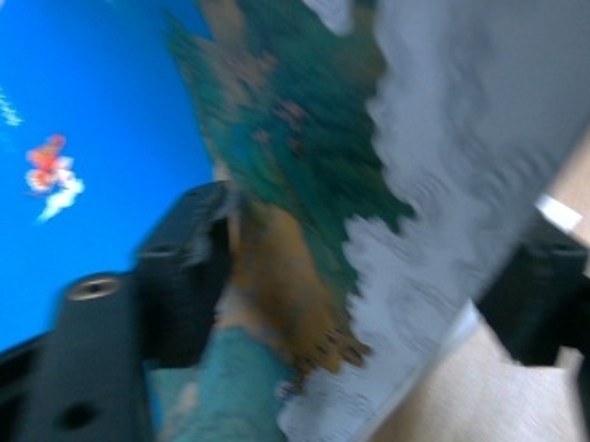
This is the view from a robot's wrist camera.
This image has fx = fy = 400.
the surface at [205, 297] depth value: 8.3cm
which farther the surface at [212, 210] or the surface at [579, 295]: the surface at [212, 210]
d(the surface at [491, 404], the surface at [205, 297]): 9.4cm
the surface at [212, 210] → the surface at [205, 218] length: 0.4cm
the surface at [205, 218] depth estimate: 9.0cm
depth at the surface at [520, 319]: 6.9cm
